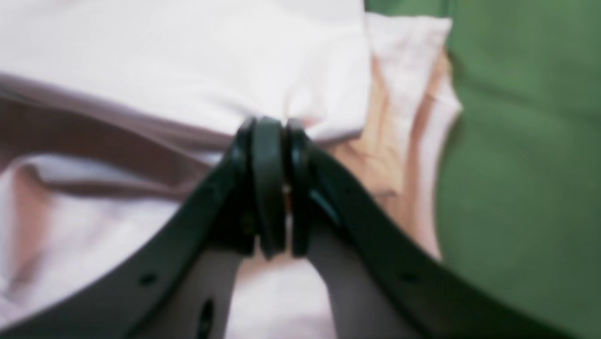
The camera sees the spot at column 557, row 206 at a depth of 21 cm.
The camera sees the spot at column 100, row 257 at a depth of 16 cm.
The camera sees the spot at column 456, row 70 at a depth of 22 cm.
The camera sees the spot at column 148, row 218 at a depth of 16 cm.
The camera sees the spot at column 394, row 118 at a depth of 18 cm.
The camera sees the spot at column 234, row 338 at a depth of 17 cm.
